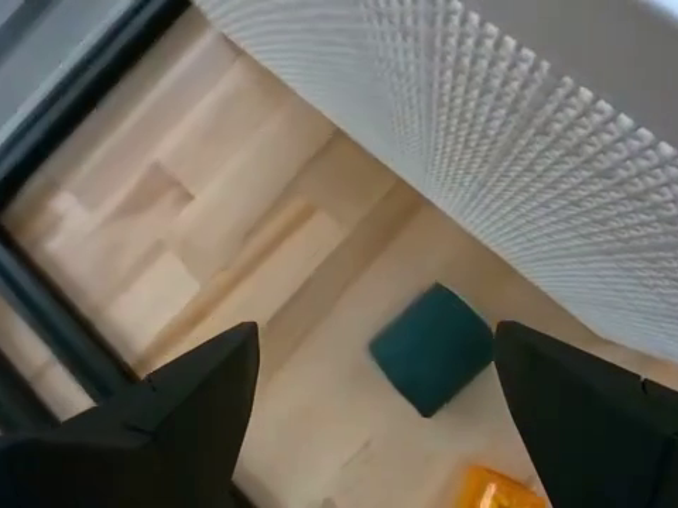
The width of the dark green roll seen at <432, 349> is 5.3 cm.
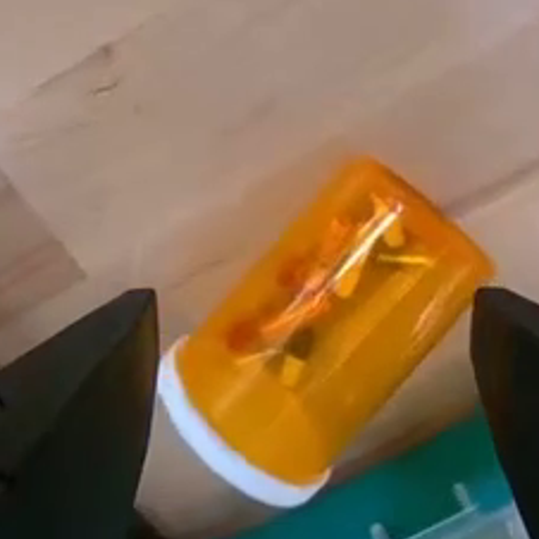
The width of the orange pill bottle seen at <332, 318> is 4.4 cm.
